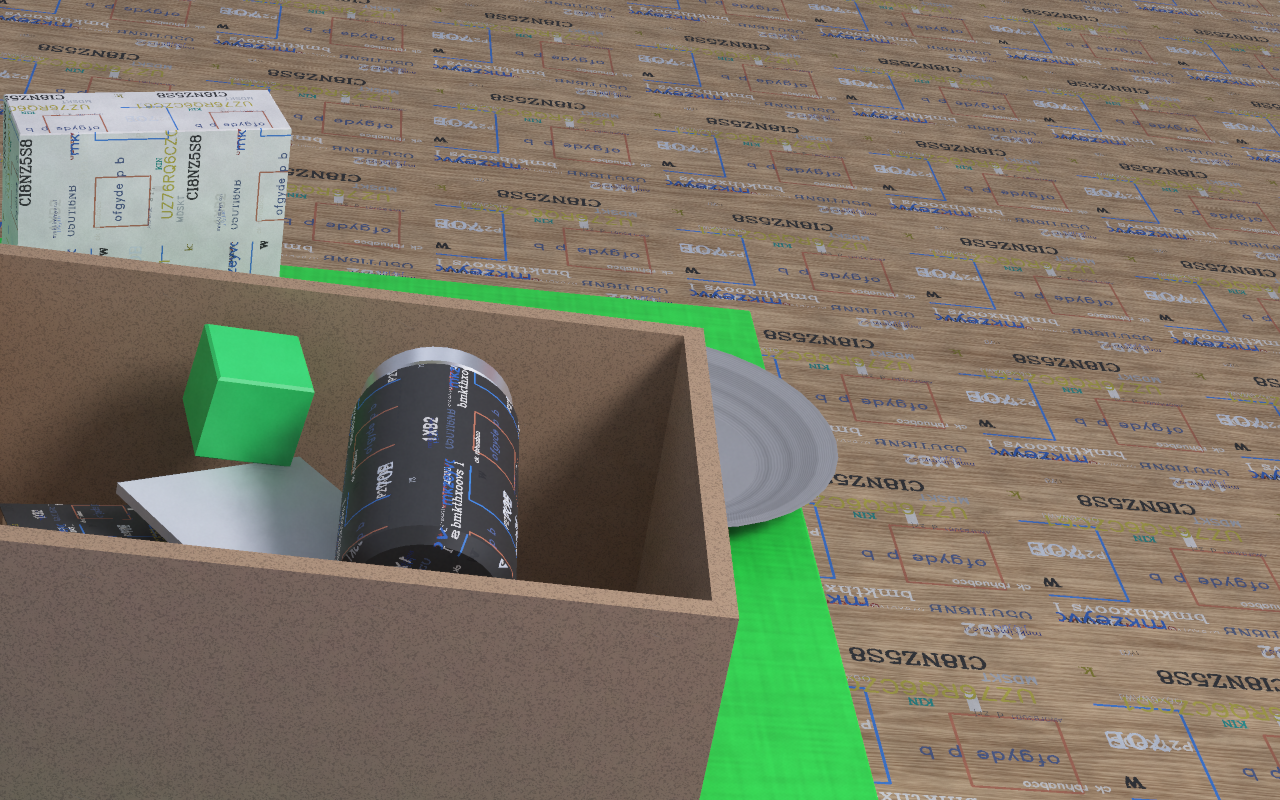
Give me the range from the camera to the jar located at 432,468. About 1.01 meters from the camera.
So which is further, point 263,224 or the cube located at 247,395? It's point 263,224.
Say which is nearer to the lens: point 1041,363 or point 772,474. Point 772,474 is the nearer one.
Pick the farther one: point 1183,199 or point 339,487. Farther: point 1183,199
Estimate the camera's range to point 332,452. Point 332,452 sits about 1.21 meters away.
